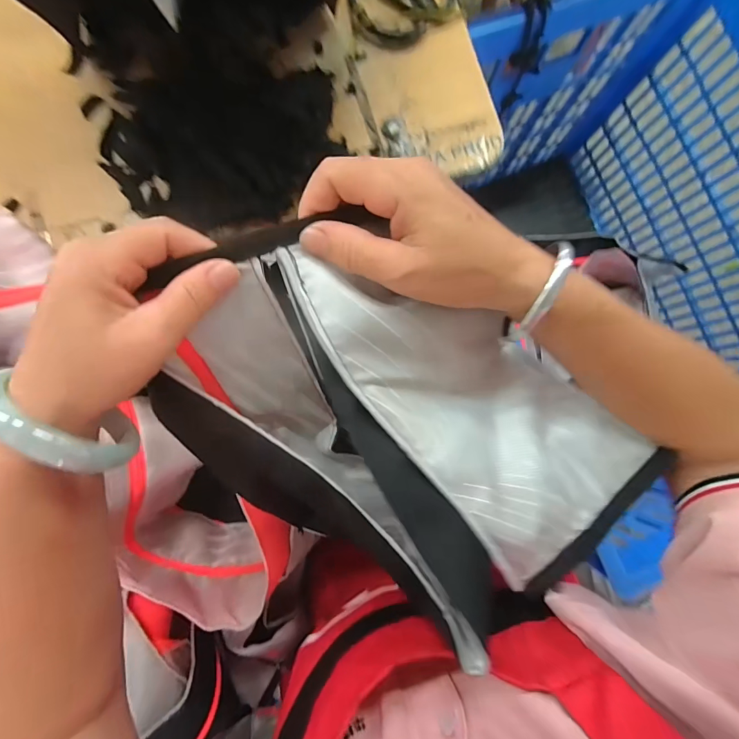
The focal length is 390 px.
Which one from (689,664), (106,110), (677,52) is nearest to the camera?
(689,664)

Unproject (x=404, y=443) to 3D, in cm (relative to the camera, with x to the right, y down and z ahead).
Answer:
(2.0, 4.3, 22.5)

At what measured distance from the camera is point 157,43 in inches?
14.05

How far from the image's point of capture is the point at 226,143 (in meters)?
0.338

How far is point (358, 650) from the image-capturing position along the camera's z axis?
24.2 cm

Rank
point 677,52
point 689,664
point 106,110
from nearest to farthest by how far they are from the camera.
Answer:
1. point 689,664
2. point 106,110
3. point 677,52

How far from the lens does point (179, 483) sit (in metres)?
0.400

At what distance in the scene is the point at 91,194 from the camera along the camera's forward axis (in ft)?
1.101

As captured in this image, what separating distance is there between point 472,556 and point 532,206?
1.149 m

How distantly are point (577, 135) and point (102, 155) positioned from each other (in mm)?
1034

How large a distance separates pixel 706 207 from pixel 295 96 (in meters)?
0.846

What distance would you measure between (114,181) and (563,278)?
37.1cm

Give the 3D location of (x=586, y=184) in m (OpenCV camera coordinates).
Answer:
(0.562, -0.478, 1.003)

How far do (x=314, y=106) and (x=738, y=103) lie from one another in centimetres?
78.1

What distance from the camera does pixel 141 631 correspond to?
1.155 feet

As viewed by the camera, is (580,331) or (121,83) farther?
(121,83)

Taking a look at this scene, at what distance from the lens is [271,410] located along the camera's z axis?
0.854 ft

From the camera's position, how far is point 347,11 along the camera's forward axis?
364mm

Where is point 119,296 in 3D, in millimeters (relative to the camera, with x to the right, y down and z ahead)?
(-119, -35, 185)

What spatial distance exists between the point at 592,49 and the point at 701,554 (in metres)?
0.867

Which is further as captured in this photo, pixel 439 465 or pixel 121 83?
pixel 121 83

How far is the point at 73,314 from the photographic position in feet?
0.563

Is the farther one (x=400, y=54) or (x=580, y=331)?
(x=400, y=54)
